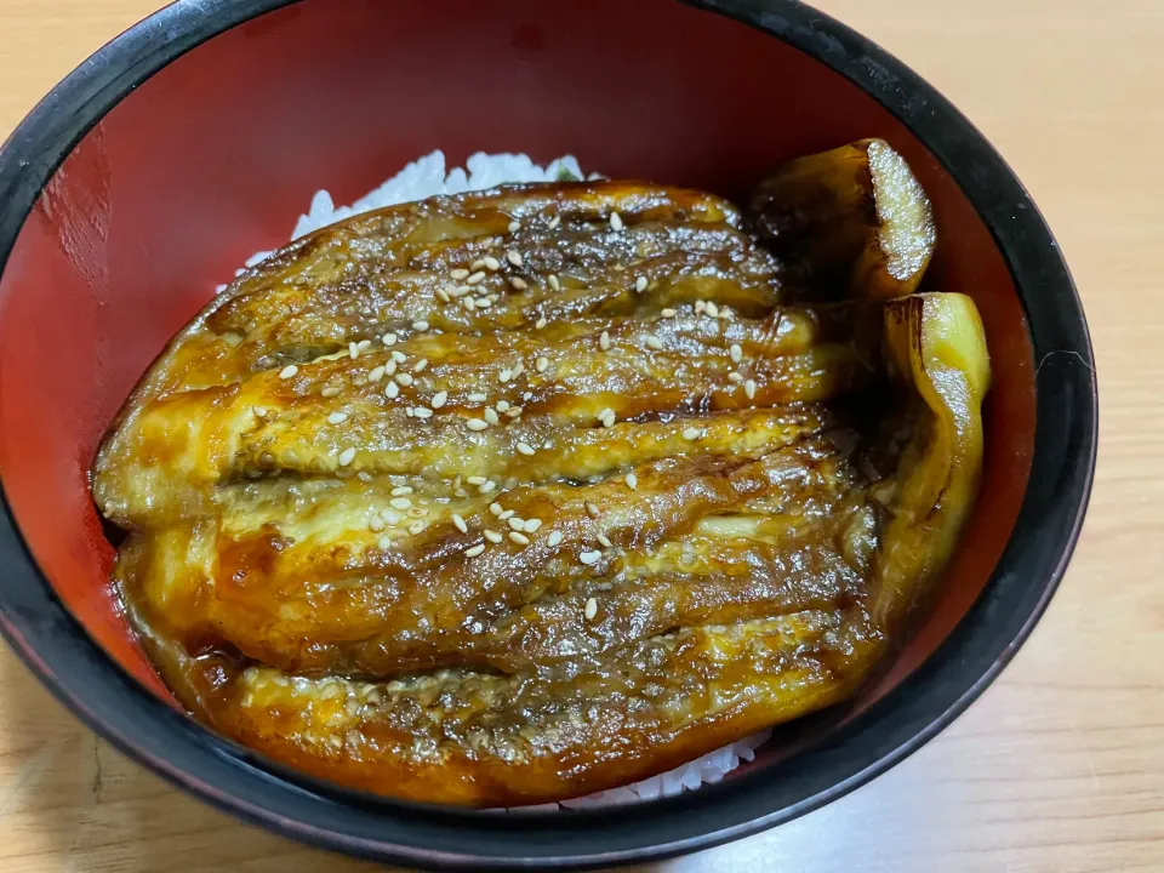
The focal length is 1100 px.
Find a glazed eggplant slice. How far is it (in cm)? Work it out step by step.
Location: (548, 480)
Edges: (118, 583), (985, 371)
Apparent size = √((985 − 118)² + (583 − 371)²) = 893 px
Real size ≈ 11.5 cm
Distance = focal length × real size ÷ apparent size = 1100 × 11.5 ÷ 893 = 14.2 cm
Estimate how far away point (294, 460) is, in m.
0.14
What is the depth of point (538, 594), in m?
0.14
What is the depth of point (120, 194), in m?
0.16
